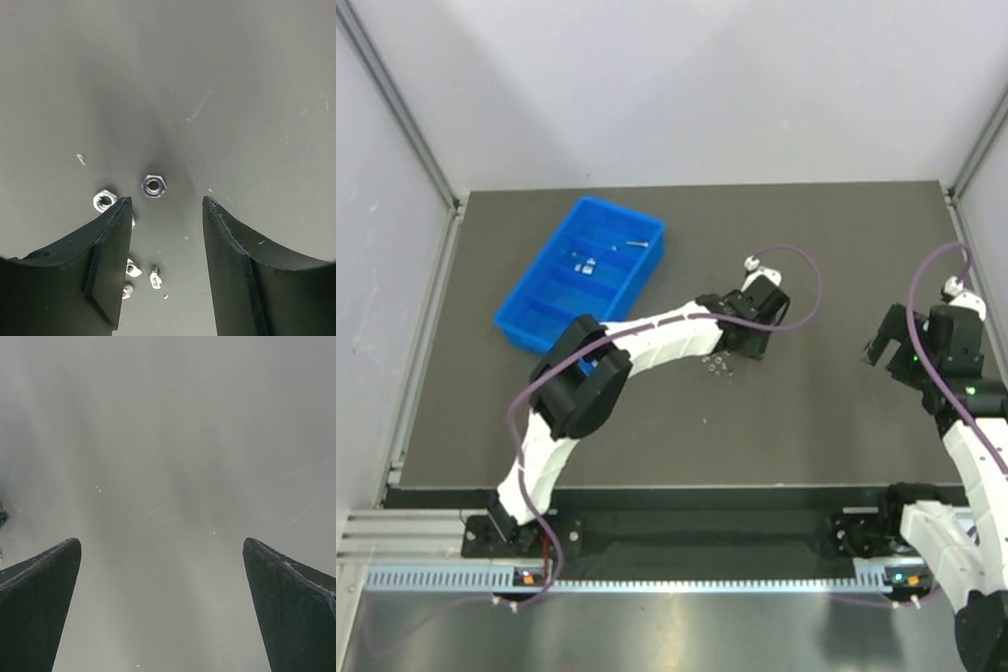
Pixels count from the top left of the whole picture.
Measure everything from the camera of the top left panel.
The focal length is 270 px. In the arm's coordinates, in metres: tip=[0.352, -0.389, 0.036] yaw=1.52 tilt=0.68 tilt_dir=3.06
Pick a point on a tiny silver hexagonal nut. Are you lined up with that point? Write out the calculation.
Tiny silver hexagonal nut: at (154, 185)
Spot straight below the gripper: (166, 195)
Offset right in the picture ≈ -0.006 m
Offset up in the picture ≈ 0.006 m
Picture right, in the arm's axes = (cos(yaw), sin(yaw)) = (cos(1.52), sin(1.52)) = (0.051, 0.999)
Picture up, in the arm's axes = (-sin(yaw), cos(yaw)) = (-0.999, 0.051)
Move = offset right * picture right + offset up * picture up = -0.006 * (0.051, 0.999) + 0.006 * (-0.999, 0.051) = (-0.006, -0.006) m
New position = tip + move = (0.352, -0.389) + (-0.006, -0.006) = (0.346, -0.395) m
Length of the move = sqrt((-0.006)^2 + (-0.006)^2) = 0.008 m
Lined up (within 0.02 m)? 0.008 < 0.02, so yes
